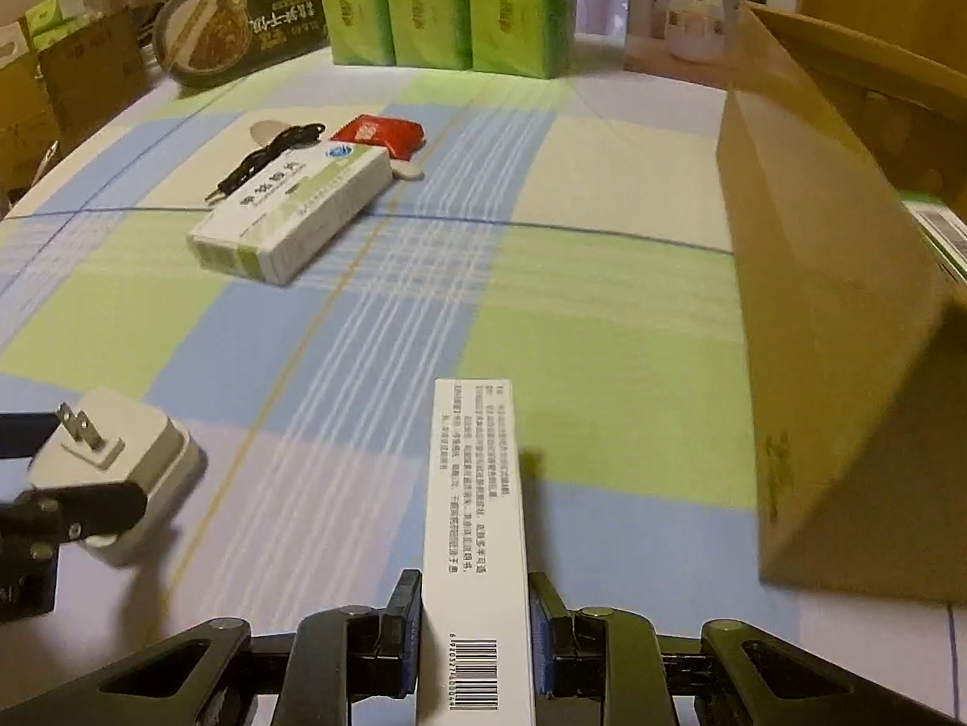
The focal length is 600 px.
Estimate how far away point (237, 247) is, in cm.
29.0
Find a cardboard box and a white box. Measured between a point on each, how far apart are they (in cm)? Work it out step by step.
Cardboard box: pixel (933, 437), depth ~ 11.3 cm
White box: pixel (476, 694), depth ~ 11.0 cm
Offset in the image plane ~ 12.4 cm
Depth offset = 11.3 - 11.0 = 0.3 cm
Distance = sqrt(offset in the image plane**2 + depth offset**2) = sqrt(12.4**2 + 0.3**2) = 12.4 cm
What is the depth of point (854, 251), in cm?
13.1
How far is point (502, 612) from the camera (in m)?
0.12
